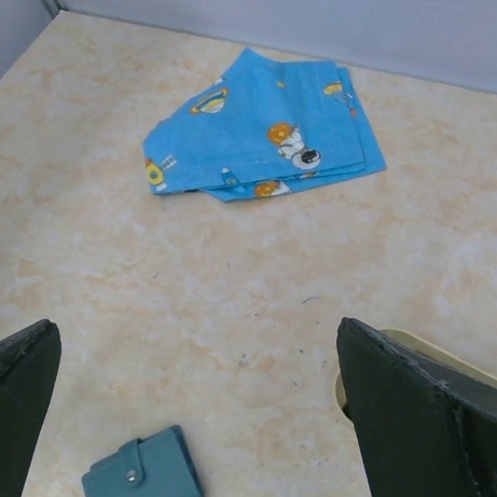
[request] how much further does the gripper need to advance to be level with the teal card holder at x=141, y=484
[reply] 1.7 in
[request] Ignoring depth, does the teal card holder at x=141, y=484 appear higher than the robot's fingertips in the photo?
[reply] no
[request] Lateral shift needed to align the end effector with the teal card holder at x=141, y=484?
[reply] 2.4 in to the left
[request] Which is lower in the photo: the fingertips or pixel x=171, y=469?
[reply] pixel x=171, y=469
